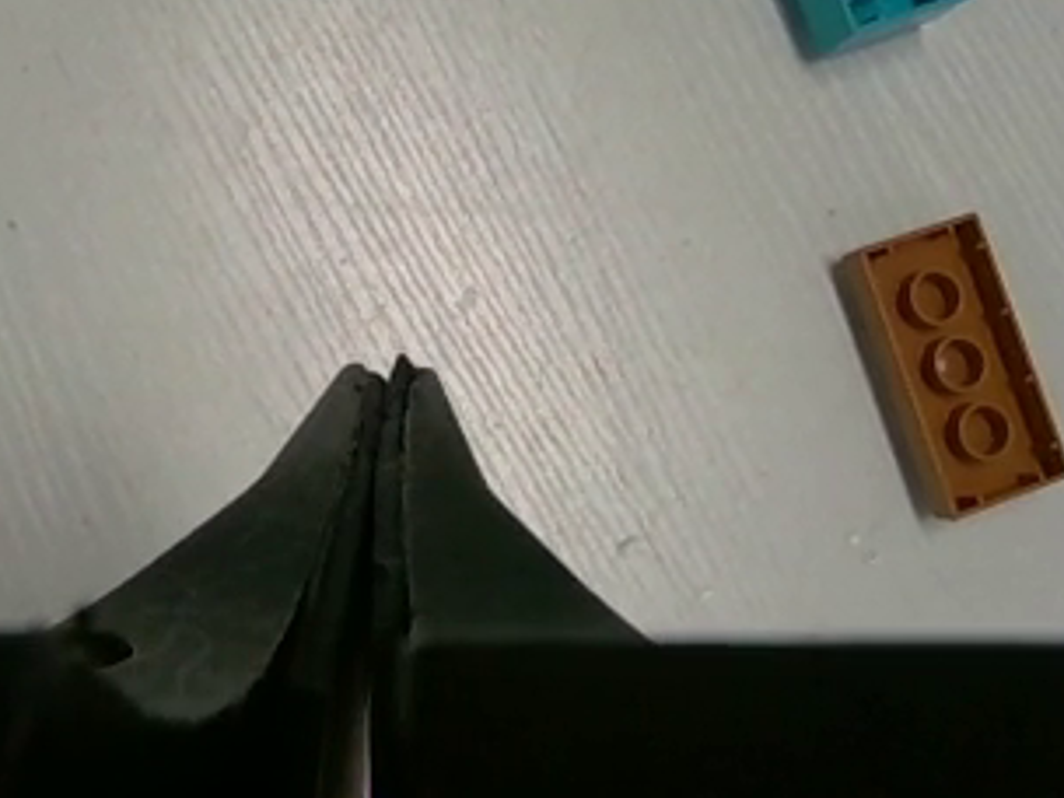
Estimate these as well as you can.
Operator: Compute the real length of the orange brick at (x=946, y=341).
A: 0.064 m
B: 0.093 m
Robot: A: 0.064 m
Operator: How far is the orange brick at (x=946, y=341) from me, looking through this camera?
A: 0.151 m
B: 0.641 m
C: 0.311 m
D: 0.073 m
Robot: C: 0.311 m
